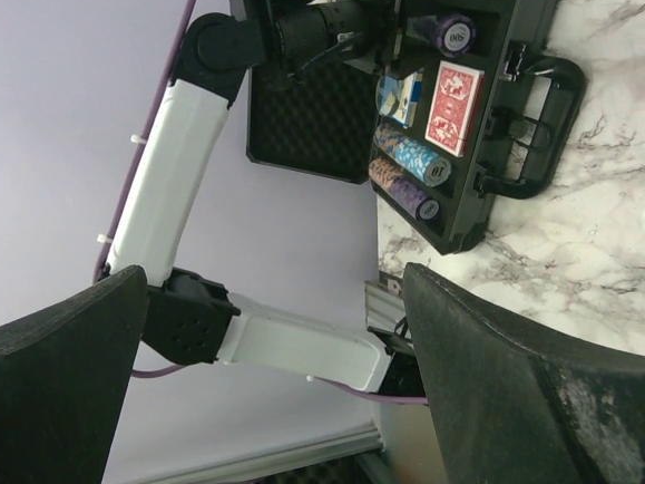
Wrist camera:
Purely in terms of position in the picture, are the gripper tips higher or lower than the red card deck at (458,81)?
Lower

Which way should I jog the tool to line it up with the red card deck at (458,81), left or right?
Right

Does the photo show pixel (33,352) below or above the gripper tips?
Below

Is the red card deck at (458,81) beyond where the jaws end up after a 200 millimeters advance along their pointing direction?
Yes

